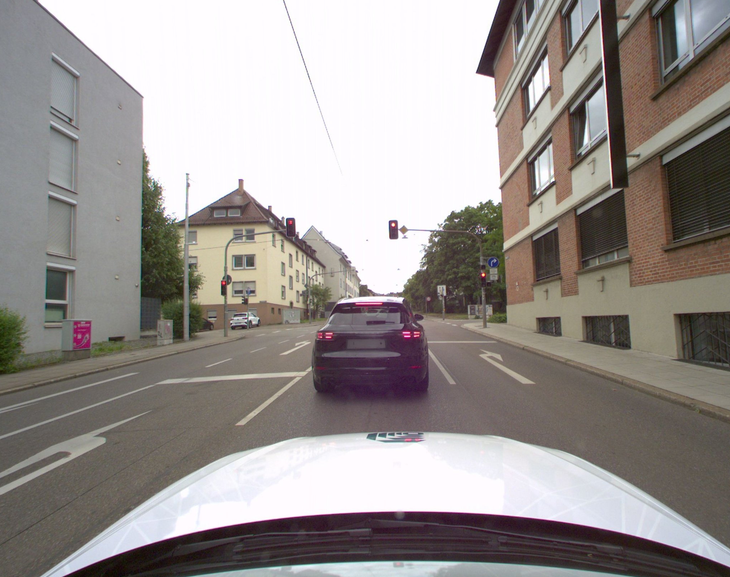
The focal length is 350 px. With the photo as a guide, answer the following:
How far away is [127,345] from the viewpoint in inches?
625

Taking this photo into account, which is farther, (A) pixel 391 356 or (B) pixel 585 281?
(B) pixel 585 281

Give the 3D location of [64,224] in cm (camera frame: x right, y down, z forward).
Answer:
(-1207, -249, 1512)

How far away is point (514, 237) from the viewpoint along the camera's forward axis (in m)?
17.7

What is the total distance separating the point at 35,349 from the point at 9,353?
4.15 meters

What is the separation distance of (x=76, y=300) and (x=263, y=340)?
7.57 metres

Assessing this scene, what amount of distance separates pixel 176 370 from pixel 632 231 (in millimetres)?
12749

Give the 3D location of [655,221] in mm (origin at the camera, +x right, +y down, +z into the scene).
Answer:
(7087, -1613, 8020)

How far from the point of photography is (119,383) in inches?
322

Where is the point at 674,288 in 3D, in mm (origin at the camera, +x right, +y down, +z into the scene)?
(7089, 5, 7470)

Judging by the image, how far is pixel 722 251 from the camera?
6.32m

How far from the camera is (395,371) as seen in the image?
5272 millimetres

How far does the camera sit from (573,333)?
1190 cm

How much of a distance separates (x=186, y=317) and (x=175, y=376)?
1024 cm

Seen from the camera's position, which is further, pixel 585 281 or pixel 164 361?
pixel 164 361

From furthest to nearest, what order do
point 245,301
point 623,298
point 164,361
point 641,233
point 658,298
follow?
point 245,301
point 164,361
point 623,298
point 641,233
point 658,298

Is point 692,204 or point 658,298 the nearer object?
point 692,204

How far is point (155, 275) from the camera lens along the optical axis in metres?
19.9

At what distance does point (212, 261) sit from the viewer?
1545 inches

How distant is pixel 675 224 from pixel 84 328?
56.6ft

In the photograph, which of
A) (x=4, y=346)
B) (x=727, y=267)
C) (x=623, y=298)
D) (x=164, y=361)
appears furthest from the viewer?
(x=164, y=361)

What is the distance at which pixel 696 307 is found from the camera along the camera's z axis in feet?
22.6

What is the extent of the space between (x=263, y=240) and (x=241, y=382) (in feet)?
110
